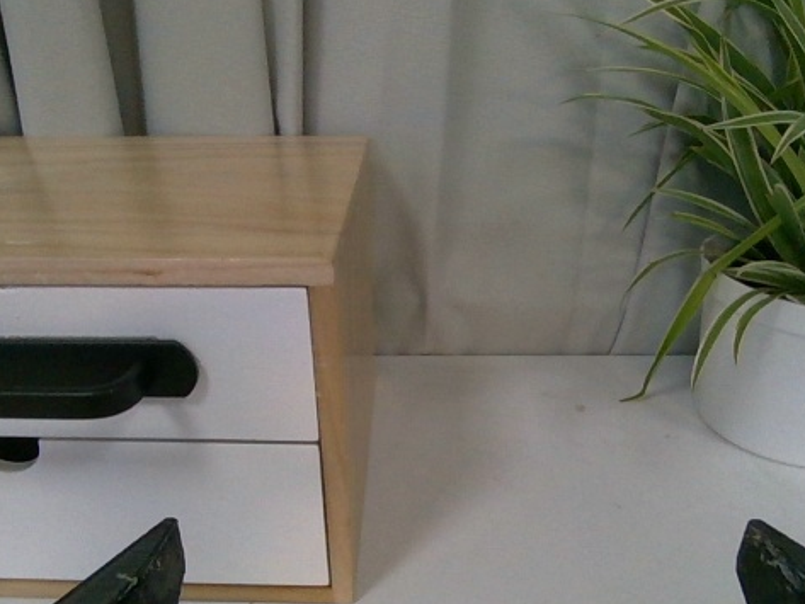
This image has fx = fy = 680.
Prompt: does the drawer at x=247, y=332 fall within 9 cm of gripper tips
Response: no

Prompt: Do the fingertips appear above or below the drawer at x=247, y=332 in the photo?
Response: below

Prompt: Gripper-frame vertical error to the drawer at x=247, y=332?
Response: 5.9 cm down

